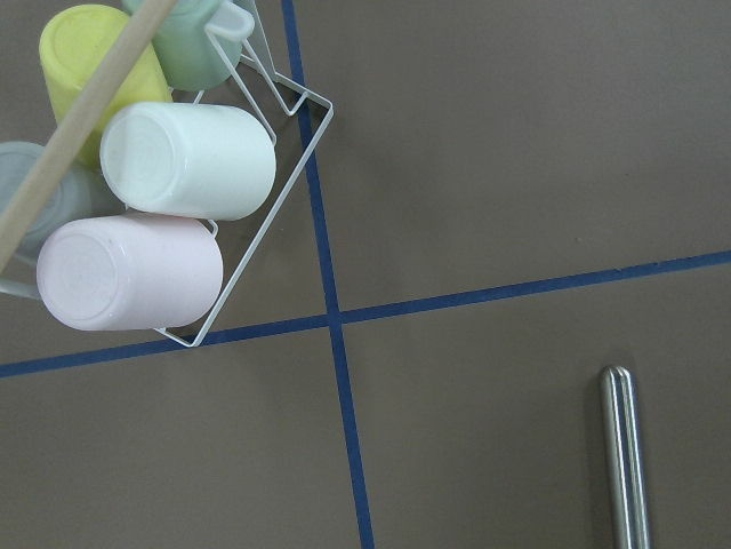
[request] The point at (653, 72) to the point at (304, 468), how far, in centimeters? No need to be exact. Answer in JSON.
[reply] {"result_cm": 44}
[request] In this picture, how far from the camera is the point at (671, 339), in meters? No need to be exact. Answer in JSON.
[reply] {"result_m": 0.42}
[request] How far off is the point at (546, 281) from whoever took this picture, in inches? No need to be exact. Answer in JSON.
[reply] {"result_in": 17}
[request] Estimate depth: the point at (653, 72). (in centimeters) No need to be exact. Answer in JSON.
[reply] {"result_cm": 45}
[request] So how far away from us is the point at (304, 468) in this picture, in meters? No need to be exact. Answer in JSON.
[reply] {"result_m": 0.41}
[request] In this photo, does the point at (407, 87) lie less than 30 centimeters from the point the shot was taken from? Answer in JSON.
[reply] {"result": false}
